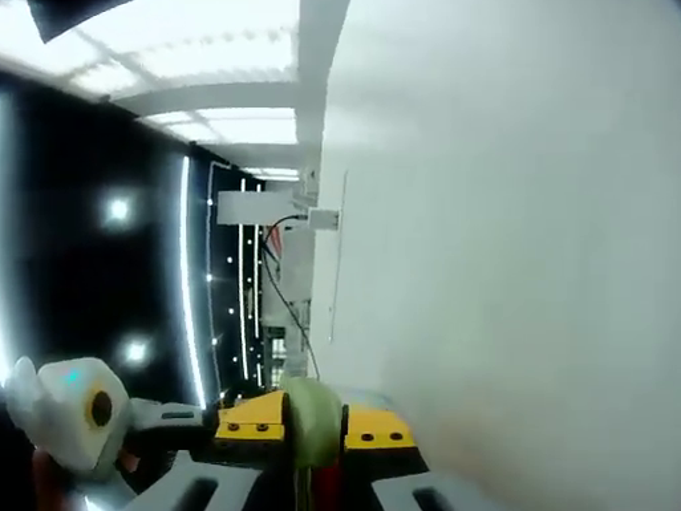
* **pixel 424,214 range from camera (cm):** 15
* **nearest pick (pixel 469,370, pixel 421,282):** pixel 469,370
* **farther from viewpoint pixel 304,462 vs pixel 238,93:** pixel 238,93
* **pixel 538,142 depth value (cm):** 6
* **pixel 308,85 depth (from camera) (cm):** 195
